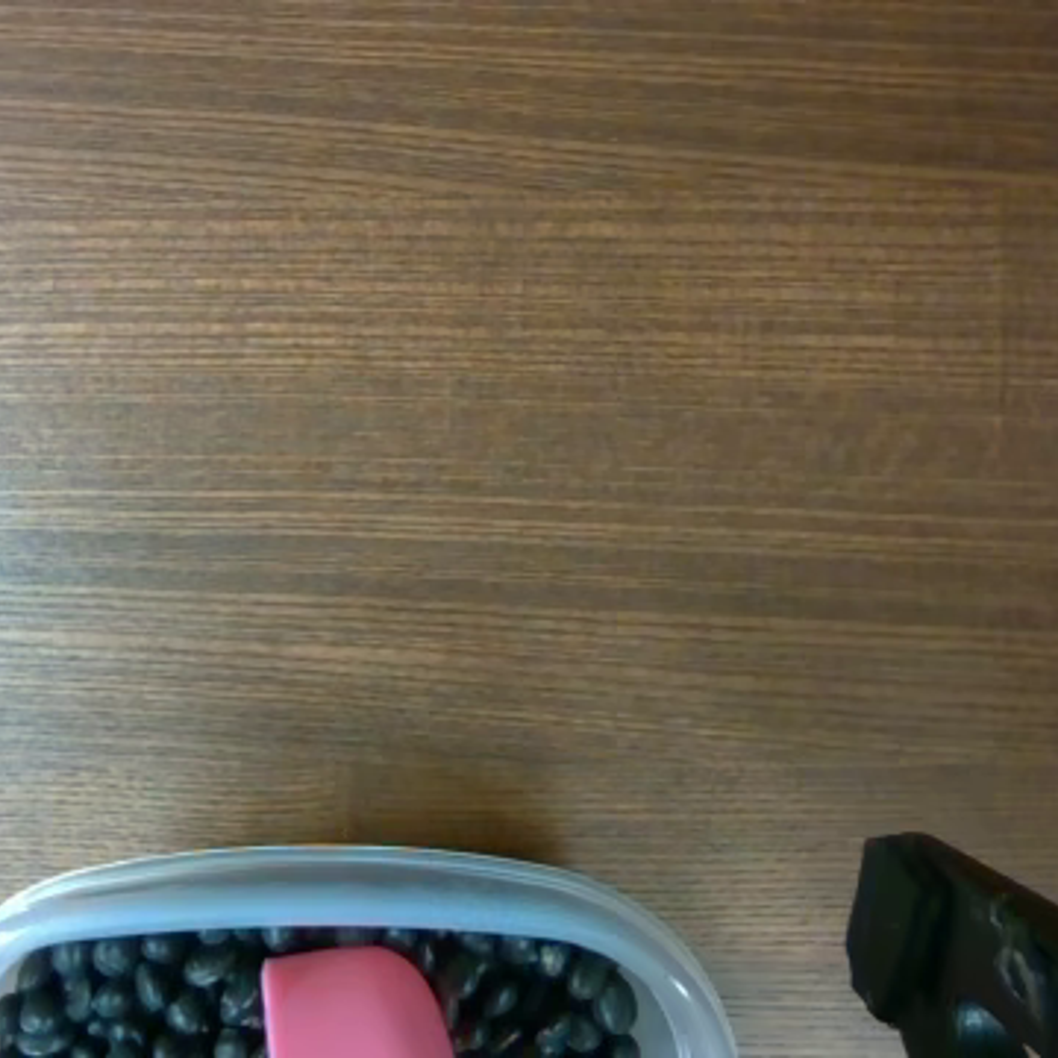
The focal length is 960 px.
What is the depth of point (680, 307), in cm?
24.6
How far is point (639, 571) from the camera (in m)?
0.247
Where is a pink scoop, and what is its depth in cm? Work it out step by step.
Pixel: (354, 1009)
Edge pixels: (265, 1002), (433, 1002)
Size in pixels = 433 − 265 = 168 px
Physical size ≈ 3.3 cm
Distance from the camera = focal length × physical size ÷ size in pixels = 960 × 3.3 ÷ 168 = 18.9 cm
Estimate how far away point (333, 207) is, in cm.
24.9
